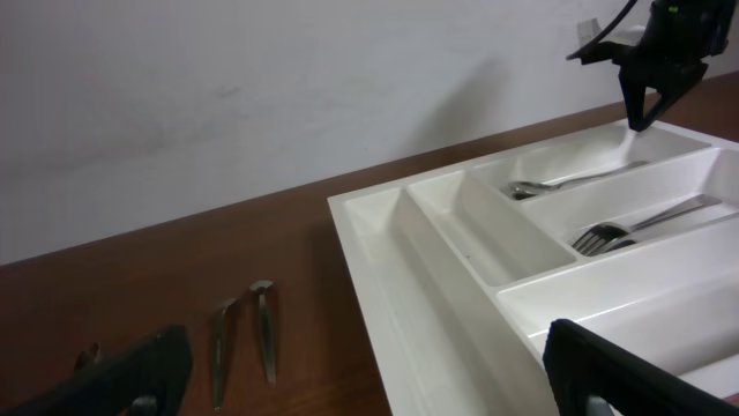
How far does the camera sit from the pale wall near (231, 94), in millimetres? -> 544 mm
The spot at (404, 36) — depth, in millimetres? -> 570 mm
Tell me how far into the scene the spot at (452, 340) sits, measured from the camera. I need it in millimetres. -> 306 mm
